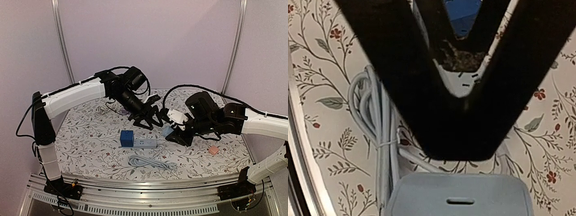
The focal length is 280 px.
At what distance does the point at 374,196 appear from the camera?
283mm

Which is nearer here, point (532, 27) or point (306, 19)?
point (532, 27)

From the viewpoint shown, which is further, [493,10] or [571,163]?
[571,163]

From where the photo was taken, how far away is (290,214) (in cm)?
27.1

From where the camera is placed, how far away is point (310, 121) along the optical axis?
0.994 ft

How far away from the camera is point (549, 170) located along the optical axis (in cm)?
30.0

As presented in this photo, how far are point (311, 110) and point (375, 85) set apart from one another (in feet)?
0.315

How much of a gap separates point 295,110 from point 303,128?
25 mm

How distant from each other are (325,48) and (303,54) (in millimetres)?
31

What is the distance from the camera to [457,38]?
0.361 feet

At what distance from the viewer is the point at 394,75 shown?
49mm

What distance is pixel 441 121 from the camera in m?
0.054

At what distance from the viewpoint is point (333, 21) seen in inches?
13.50

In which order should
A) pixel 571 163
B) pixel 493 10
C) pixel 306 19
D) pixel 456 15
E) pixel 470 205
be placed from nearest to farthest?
pixel 470 205, pixel 493 10, pixel 456 15, pixel 571 163, pixel 306 19

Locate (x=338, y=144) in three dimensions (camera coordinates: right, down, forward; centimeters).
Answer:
(-10.5, 4.1, 29.8)

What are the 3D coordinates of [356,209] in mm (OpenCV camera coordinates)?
(-82, 108, 278)

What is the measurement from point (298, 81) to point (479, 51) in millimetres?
276

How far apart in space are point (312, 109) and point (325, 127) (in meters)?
0.027

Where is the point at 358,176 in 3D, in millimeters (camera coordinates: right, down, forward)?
(-80, 74, 288)

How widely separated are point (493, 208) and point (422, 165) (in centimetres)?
20.2

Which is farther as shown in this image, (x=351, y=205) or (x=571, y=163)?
(x=571, y=163)

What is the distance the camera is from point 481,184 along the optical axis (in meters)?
0.082

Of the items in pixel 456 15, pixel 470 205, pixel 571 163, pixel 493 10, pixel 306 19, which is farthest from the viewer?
pixel 306 19
